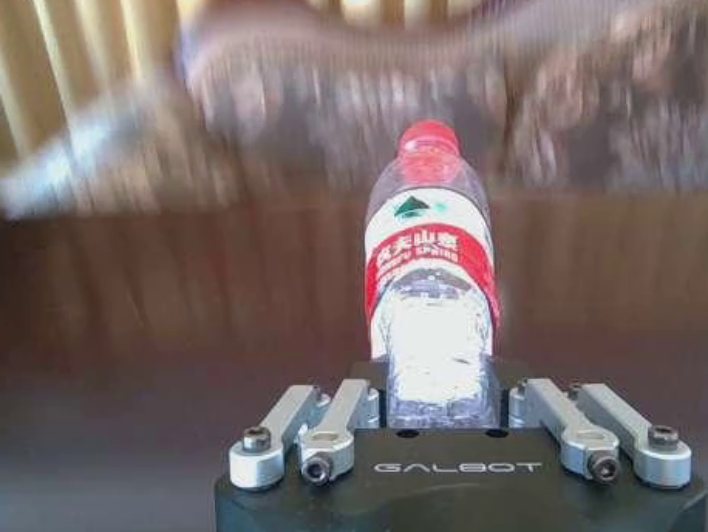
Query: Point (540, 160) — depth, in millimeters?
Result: 1327 millimeters
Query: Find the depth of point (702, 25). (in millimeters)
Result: 1215 millimeters
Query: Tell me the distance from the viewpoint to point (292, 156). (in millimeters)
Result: 1338 millimeters
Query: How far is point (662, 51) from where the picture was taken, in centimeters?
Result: 124.3 centimeters
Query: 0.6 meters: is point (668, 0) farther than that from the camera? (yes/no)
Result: Yes
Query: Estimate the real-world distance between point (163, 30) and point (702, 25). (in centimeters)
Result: 165.1 centimeters
